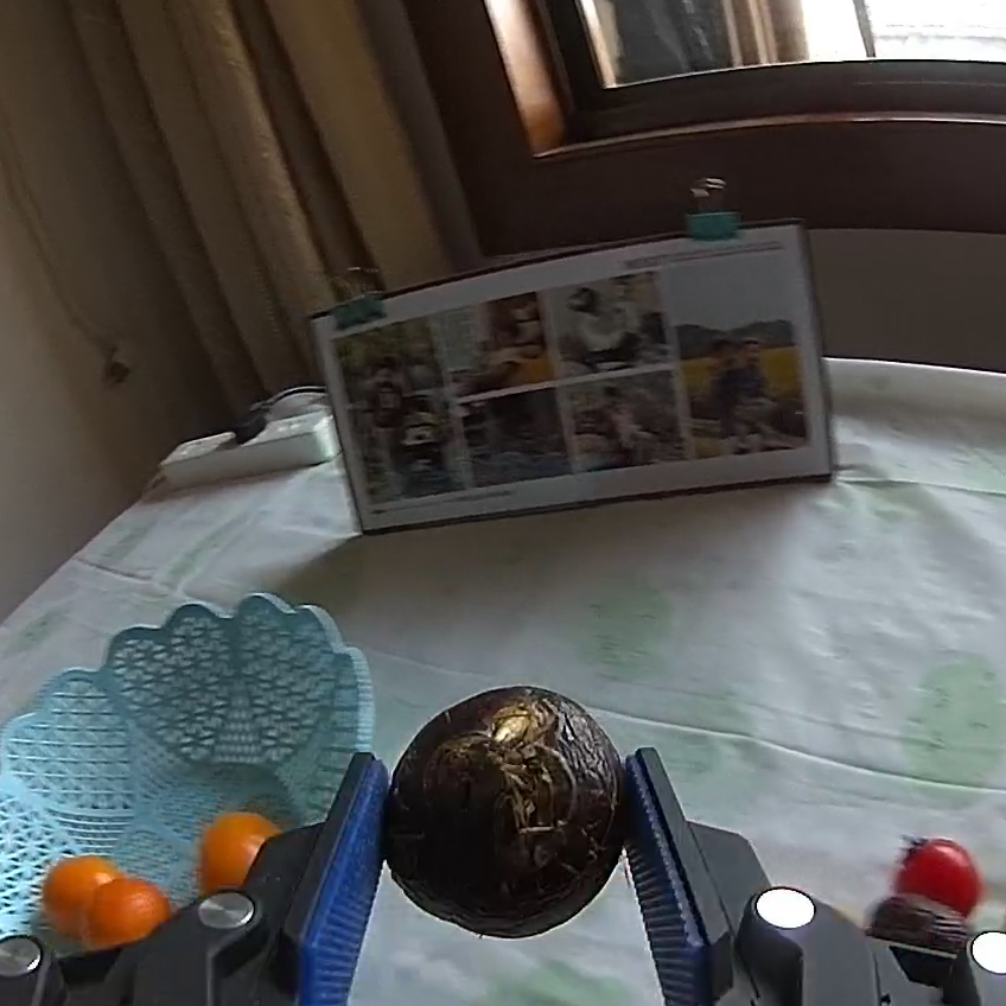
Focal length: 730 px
Q1. Suppose a lens blur is added that grows stronger with distance from the camera. Which of the dark brown round fruit @ (501, 810) or the orange @ (72, 880) would be more blurred?
[A] the orange
[B] the dark brown round fruit
A1. A

Q2. If the dark brown round fruit @ (501, 810) tows the orange @ (72, 880) behind it, which way is the pair heading in the image, left or right?
[A] left
[B] right
A2. B

Q3. Suppose the dark brown round fruit @ (501, 810) was accidentally set down in the white power strip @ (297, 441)'s spot. To return it, should it go right or left in this view?
[A] left
[B] right
A3. B

Q4. When painting this scene from back to front, would the dark brown round fruit @ (501, 810) be painted before the white power strip?
[A] yes
[B] no
A4. B

